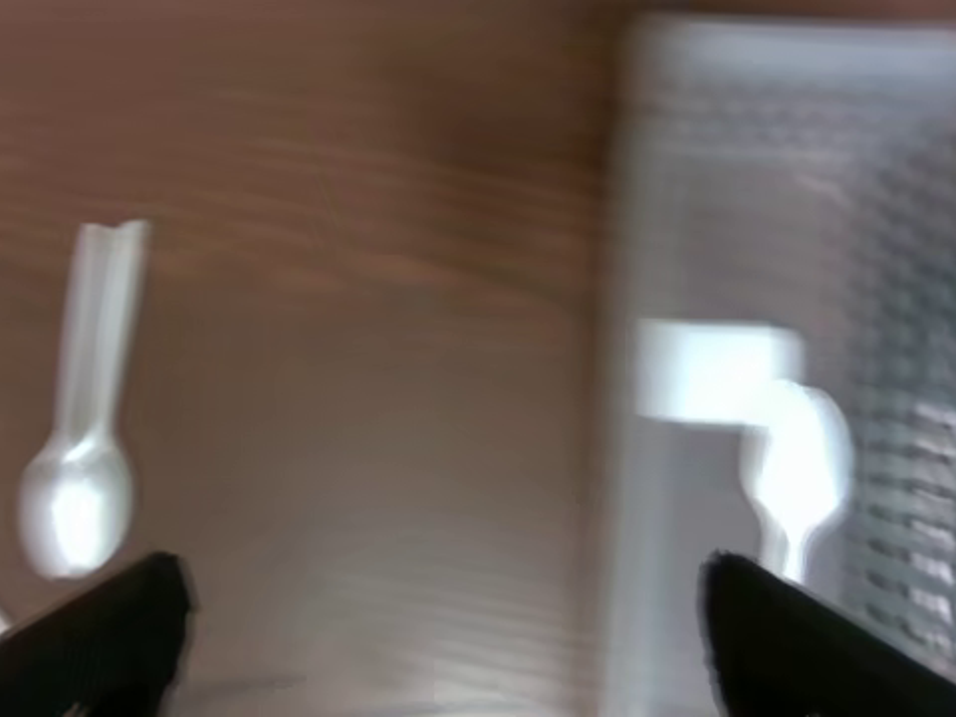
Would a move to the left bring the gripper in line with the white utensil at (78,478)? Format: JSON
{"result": true}
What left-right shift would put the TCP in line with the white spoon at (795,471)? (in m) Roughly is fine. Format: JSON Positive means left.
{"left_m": -0.16}
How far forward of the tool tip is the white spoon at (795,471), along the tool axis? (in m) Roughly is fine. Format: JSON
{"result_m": 0.17}
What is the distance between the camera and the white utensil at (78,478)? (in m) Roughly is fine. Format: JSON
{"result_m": 0.30}
